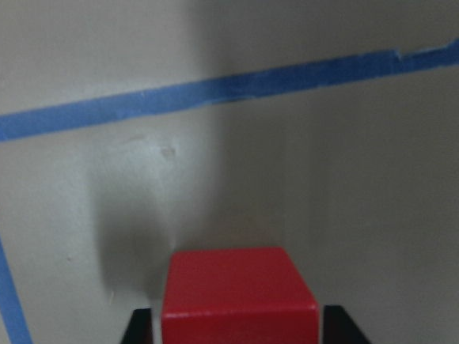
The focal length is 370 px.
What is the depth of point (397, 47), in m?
0.149
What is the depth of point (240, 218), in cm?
16.5
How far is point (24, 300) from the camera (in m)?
0.171
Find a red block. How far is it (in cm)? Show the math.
Location: (240, 312)
Edge pixels: (162, 313), (317, 313)
Span in pixels = 317 - 162 = 155 px
True span ~ 5.1 cm
Distance = focal length * true span / span in pixels = 370 * 5.1 / 155 = 12.2 cm
